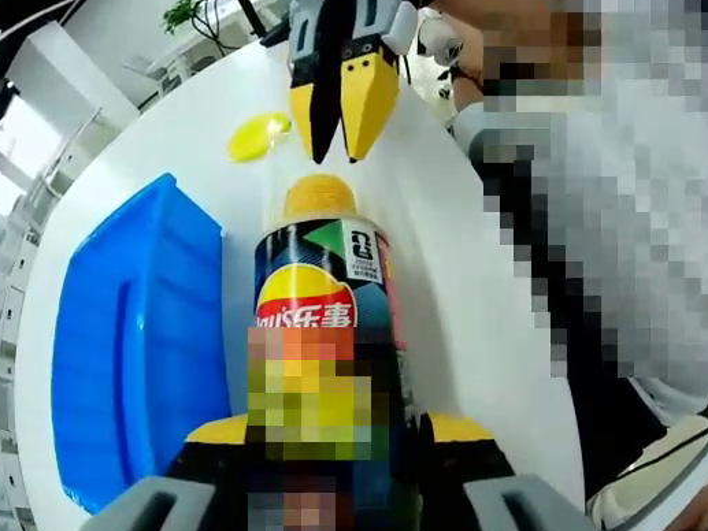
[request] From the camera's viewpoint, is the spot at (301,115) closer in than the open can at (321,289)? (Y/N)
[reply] N
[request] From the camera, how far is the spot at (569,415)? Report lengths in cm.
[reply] 10.6 cm
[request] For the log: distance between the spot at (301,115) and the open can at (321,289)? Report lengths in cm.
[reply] 10.7 cm
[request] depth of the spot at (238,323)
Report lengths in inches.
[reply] 7.1 in
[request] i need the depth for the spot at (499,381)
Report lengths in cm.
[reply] 12.7 cm
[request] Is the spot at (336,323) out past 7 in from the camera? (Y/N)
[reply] N
